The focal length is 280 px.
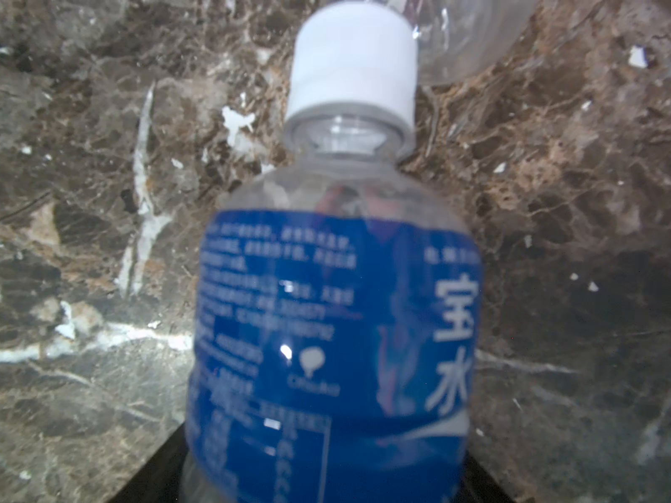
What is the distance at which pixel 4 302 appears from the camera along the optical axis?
93 millimetres

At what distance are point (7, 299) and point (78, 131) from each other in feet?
0.21

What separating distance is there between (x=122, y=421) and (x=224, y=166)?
98 millimetres

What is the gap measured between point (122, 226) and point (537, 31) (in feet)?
0.54

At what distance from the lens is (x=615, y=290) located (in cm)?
11.5

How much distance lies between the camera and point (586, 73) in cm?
11.4

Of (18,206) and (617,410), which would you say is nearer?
(18,206)

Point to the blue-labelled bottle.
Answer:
(336, 304)

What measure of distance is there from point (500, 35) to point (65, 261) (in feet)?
0.58

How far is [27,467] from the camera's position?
9.4cm

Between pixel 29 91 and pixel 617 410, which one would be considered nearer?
pixel 29 91

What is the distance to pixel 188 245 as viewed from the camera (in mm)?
100

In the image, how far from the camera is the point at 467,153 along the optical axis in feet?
0.36

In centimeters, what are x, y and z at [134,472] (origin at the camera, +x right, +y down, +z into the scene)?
(-7.7, 7.9, 9.8)

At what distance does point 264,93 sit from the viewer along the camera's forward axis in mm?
103

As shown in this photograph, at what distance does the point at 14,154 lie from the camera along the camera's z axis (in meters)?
0.09

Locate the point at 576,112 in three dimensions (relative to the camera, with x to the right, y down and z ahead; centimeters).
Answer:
(8.7, -4.7, 11.3)
